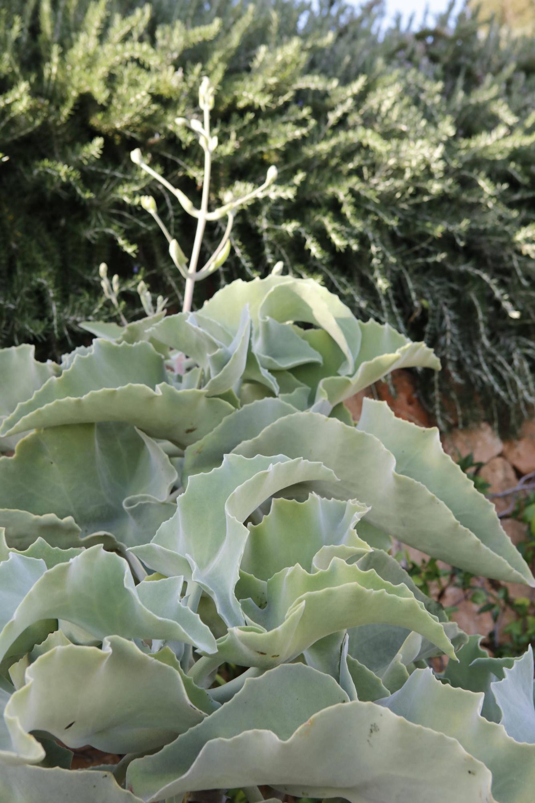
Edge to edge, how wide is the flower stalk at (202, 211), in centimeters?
12.6 cm, roughly.

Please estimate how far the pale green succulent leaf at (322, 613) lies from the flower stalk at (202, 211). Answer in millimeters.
I get 503 mm.

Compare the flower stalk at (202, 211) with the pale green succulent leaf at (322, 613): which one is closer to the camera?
I'd say the pale green succulent leaf.

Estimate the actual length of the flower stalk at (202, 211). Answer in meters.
I make the flower stalk at (202, 211) about 0.240 m.

